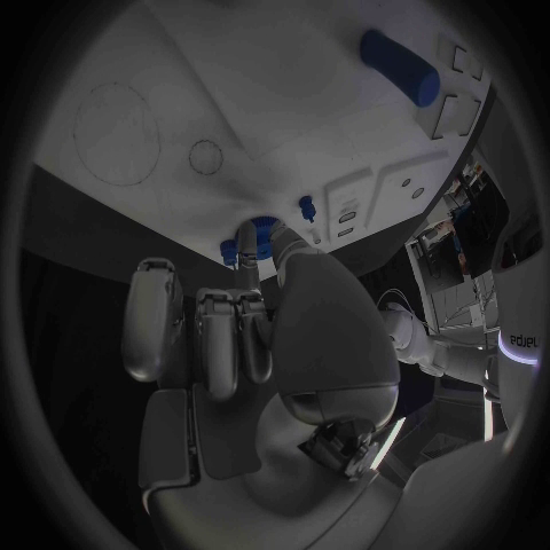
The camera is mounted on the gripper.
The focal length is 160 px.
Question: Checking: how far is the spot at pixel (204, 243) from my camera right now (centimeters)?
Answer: roughly 17.0 cm

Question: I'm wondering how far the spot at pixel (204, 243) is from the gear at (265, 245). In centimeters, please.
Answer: roughly 7.2 cm

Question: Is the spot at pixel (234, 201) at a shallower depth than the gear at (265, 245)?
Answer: yes

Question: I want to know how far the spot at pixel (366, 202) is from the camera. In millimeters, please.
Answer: roughly 165 mm

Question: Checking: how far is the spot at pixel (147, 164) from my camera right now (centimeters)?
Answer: roughly 7.3 cm

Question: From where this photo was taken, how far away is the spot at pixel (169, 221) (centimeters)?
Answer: roughly 12.3 cm

